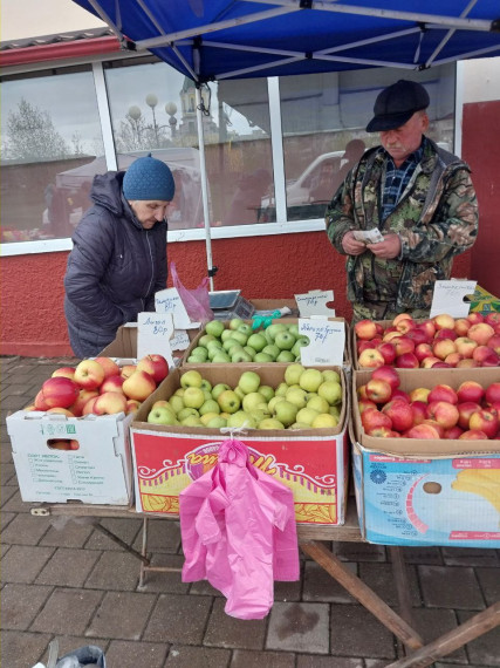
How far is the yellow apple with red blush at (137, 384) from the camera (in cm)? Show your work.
Edges: (127, 398), (150, 376)
Physical size ~ 11.7 cm
Size in the image = sqrt((150 - 127)**2 + (398 - 376)**2) = 32 px
Focal length ~ 530 px
Depth = focal length * physical size / size in the image = 530 * 11.7 / 32 = 193.8 cm
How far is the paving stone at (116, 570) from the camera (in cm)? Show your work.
Edges: (89, 575), (138, 575)
Physical size ~ 24.9 cm
Size in the image = 138 - 89 = 49 px
Depth = focal length * physical size / size in the image = 530 * 24.9 / 49 = 269.3 cm
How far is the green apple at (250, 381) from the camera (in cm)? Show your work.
Edges: (249, 371), (249, 393)
Physical size ~ 8.6 cm
Size in the image = 393 - 371 = 22 px
Depth = focal length * physical size / size in the image = 530 * 8.6 / 22 = 207.2 cm
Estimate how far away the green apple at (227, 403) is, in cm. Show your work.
Edges: (229, 389), (229, 414)
Physical size ~ 9.1 cm
Size in the image = 414 - 389 = 25 px
Depth = focal length * physical size / size in the image = 530 * 9.1 / 25 = 192.9 cm
